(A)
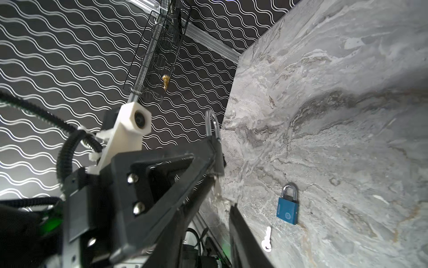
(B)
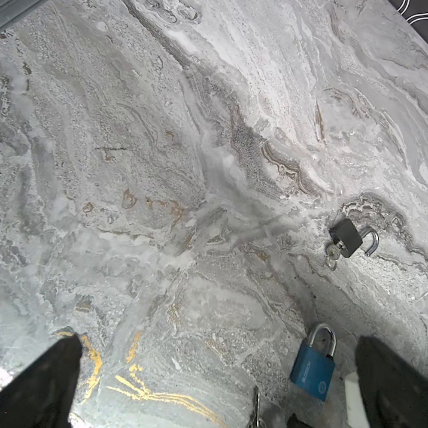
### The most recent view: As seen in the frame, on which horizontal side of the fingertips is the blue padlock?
Right

